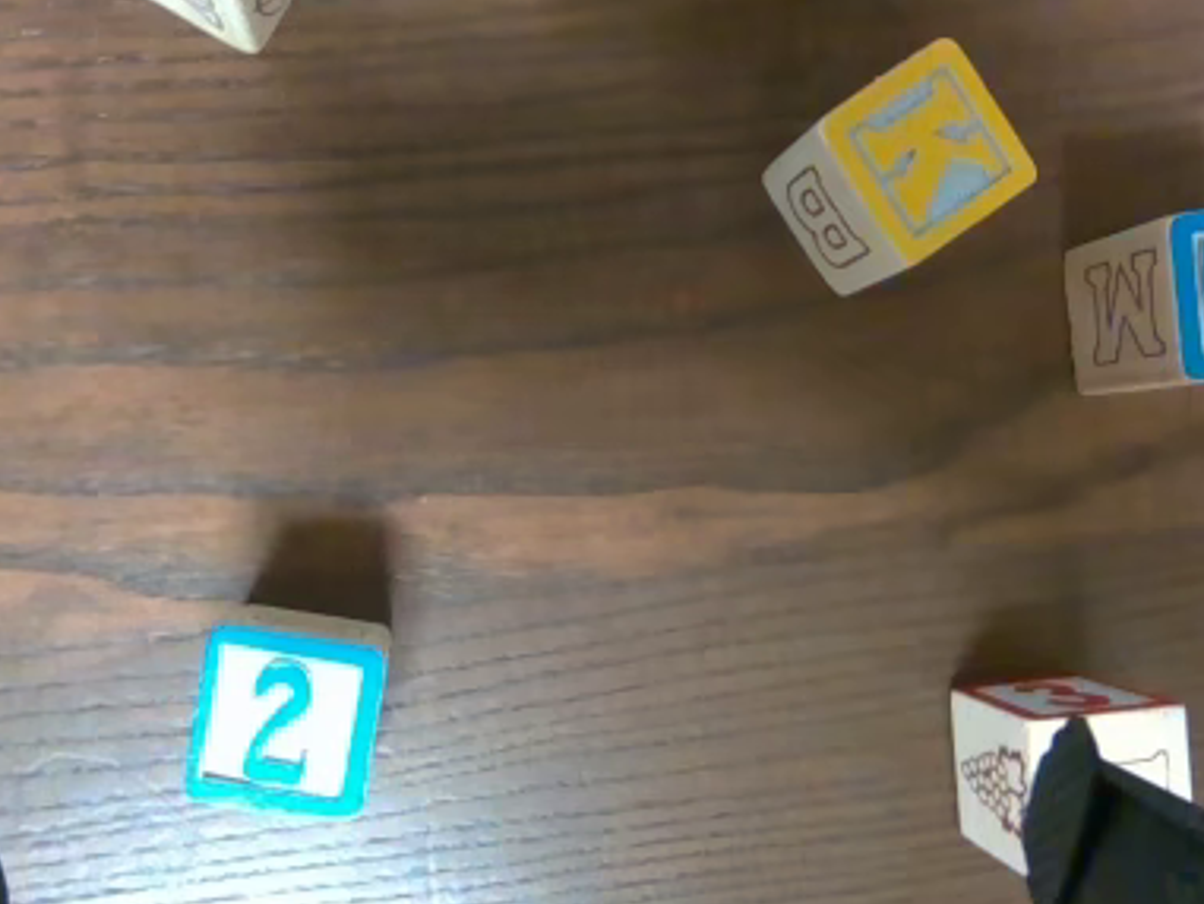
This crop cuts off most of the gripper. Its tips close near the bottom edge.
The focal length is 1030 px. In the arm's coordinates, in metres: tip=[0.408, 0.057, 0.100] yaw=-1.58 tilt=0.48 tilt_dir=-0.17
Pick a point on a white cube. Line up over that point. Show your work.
White cube: pixel (1012, 715)
Where the gripper would land: (450, 701)
Offset right in the picture ≈ 0.102 m
Offset up in the picture ≈ 0.000 m
Picture right, in the arm's axes = (cos(yaw), sin(yaw)) = (cos(-1.58), sin(-1.58)) = (-0.009, -1.000)
Picture up, in the arm's axes = (-sin(yaw), cos(yaw)) = (1.000, -0.009)
Move = offset right × picture right + offset up × picture up = 0.102 × (-0.009, -1.000) + 0.000 × (1.000, -0.009) = (-0.001, -0.102) m
New position = tip + move = (0.408, 0.057) + (-0.001, -0.102) = (0.407, -0.045) m
Length of the move = √((-0.001)² + (-0.102)²) = 0.102 m
Lined up before the move (within 0.02 m)? 0.102 ≥ 0.02, so no
